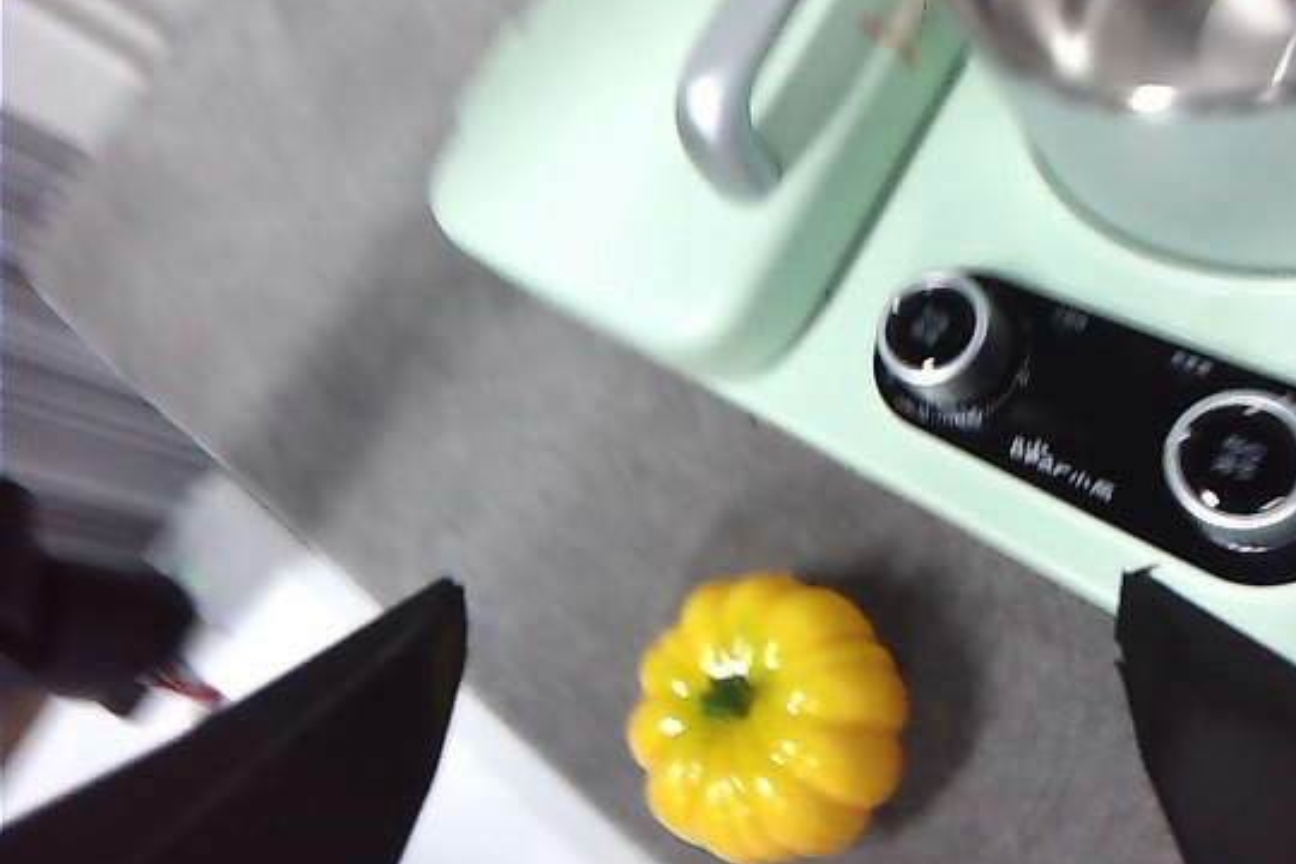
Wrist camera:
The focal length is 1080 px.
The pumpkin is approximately seventy-nine millimetres in width.
